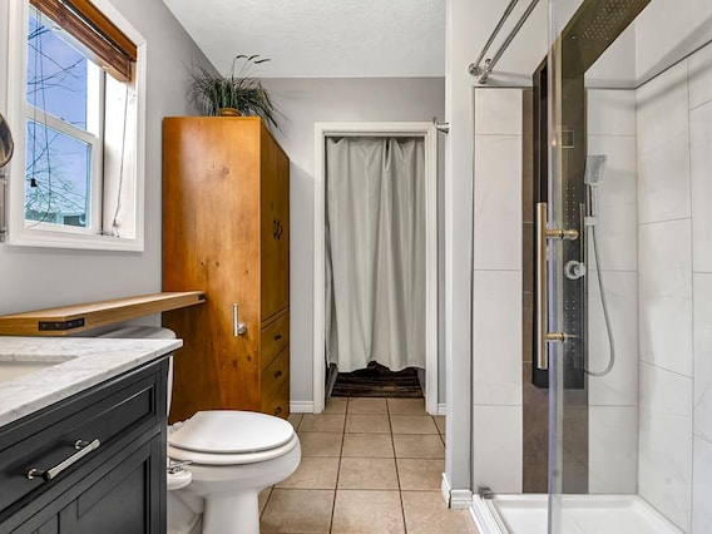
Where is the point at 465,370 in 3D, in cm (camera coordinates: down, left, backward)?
(45, -48, -177)

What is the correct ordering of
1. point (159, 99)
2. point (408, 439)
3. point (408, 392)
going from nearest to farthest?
point (159, 99)
point (408, 439)
point (408, 392)

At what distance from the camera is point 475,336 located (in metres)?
1.76

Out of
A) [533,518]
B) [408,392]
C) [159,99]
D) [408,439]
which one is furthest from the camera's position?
[408,392]

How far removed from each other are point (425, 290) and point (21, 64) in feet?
8.04

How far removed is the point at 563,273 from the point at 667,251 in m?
0.26

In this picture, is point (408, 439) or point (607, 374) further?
point (408, 439)

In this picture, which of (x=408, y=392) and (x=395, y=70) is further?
(x=408, y=392)

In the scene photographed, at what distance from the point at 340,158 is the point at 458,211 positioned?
65.6 inches

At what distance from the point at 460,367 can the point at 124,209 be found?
1.64m

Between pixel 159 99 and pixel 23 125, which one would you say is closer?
pixel 23 125

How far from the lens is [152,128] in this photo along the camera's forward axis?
6.51ft

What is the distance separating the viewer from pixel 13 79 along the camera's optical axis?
1.20m

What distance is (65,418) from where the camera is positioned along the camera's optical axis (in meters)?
0.69

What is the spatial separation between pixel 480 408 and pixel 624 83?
1.31 m

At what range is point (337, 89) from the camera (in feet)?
9.33

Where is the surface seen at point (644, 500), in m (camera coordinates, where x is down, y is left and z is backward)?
(0.62, -0.77, -1.07)

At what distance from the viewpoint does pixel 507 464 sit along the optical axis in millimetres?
1758

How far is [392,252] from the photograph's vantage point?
127 inches

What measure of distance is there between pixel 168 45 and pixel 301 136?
3.15 ft

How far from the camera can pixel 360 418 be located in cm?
277

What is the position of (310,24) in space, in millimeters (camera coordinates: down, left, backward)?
(-1338, 250, -2249)

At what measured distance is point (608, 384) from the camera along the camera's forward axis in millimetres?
1130
